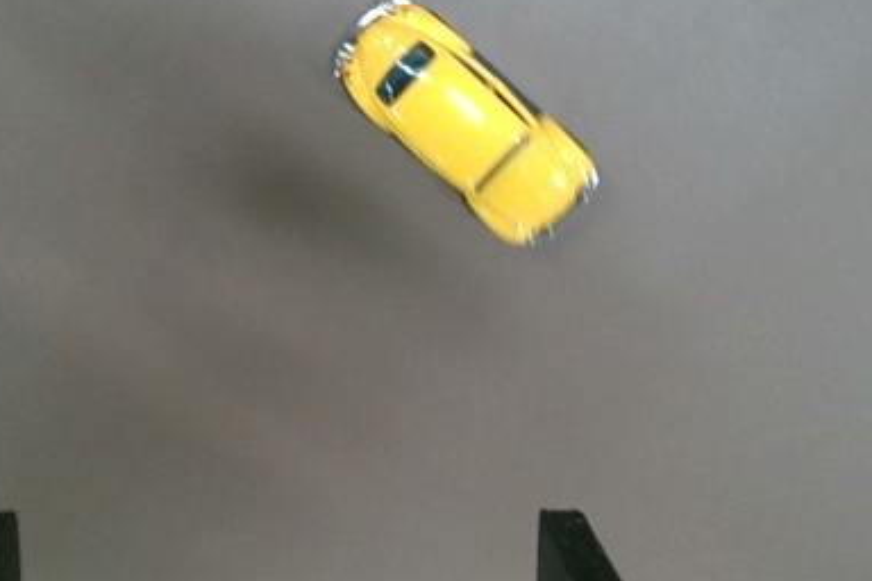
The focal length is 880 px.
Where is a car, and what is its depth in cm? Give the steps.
Position in the image: (468, 123)
Opposite edges: (357, 24), (566, 214)
Span in pixels = sqrt((566 - 357)**2 + (214 - 24)**2) = 282 px
Real span ~ 10.6 cm
Distance = focal length * real span / span in pixels = 880 * 10.6 / 282 = 33.1 cm
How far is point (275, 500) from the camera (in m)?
0.407
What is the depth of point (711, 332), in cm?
37.0
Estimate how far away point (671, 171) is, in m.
0.352
